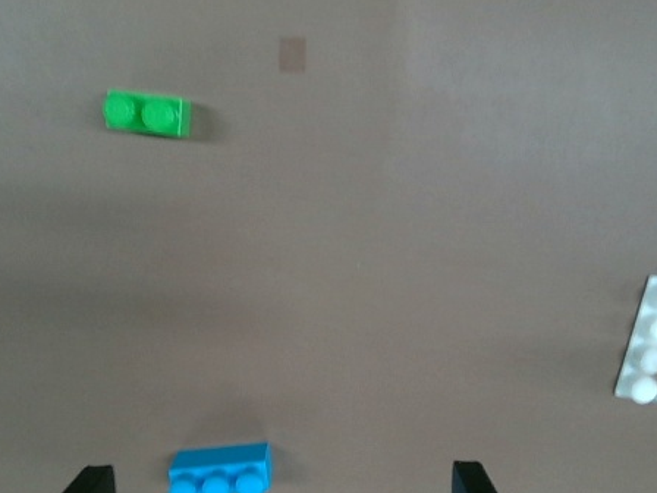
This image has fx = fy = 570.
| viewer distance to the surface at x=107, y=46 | 0.504 m |
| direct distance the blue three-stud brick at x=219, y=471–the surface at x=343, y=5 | 0.447 m |
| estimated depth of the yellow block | not in view |
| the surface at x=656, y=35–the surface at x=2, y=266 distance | 0.643 m |
